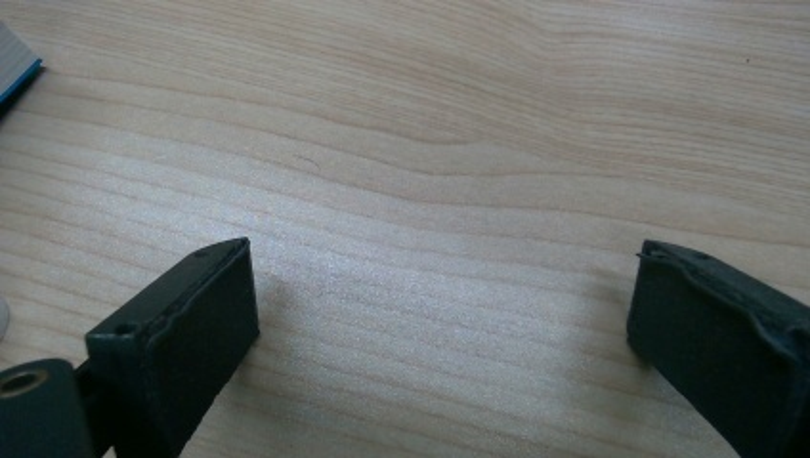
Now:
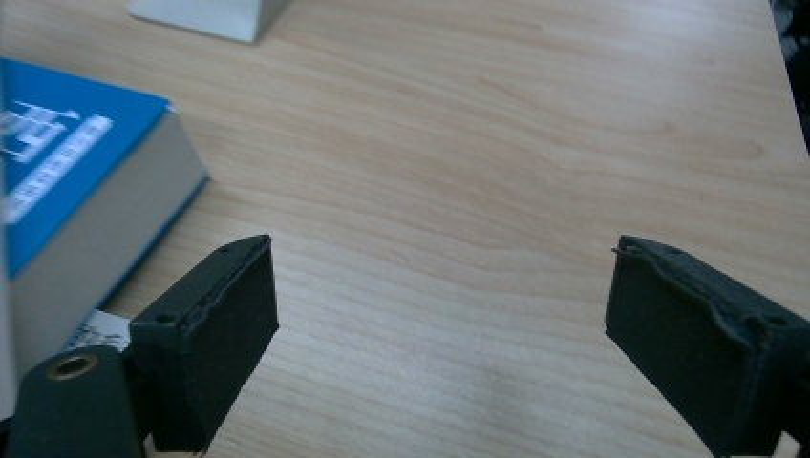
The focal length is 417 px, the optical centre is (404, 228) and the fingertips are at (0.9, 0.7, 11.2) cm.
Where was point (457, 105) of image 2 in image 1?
out of view
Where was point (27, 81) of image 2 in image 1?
out of view
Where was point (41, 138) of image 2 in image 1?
out of view
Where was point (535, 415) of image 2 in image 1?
[495, 376]
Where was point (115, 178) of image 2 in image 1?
out of view
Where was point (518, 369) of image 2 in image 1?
[472, 312]
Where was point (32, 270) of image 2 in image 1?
out of view
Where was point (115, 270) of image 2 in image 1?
out of view
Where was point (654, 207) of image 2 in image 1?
[677, 78]
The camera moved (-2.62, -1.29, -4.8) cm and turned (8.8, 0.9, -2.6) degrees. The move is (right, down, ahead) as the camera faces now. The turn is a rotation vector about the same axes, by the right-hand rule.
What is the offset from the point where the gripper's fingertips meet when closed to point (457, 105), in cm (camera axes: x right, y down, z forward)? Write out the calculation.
Match in image 1: out of view, so can't triangulate
Estimated depth ≈ 20.7 cm
Right of the camera = (x - centre x) * depth / focal length = (457 - 404) * 20.7 / 417 = 2.6 cm
Down from the camera = (y - centre y) * depth / focal length = (105 - 228) * 20.7 / 417 = -6.1 cm
Offset = (right, down, depth) - fingertips = (2.6, -6.1, 20.7) - (0.9, 0.7, 11.2) = (1.7, -6.8, 9.5) cm
Between the fingers? no
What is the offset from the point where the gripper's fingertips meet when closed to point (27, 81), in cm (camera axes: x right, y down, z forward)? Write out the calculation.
Match in image 1: out of view, so can't triangulate
Estimated depth ≈ 14.6 cm
Right of the camera = (x - centre x) * depth / focal length = (27 - 404) * 14.6 / 417 = -13.2 cm
Down from the camera = (y - centre y) * depth / focal length = (81 - 228) * 14.6 / 417 = -5.1 cm
Offset = (right, down, depth) - fingertips = (-13.2, -5.1, 14.6) - (0.9, 0.7, 11.2) = (-14.1, -5.8, 3.4) cm
Between the fingers? no
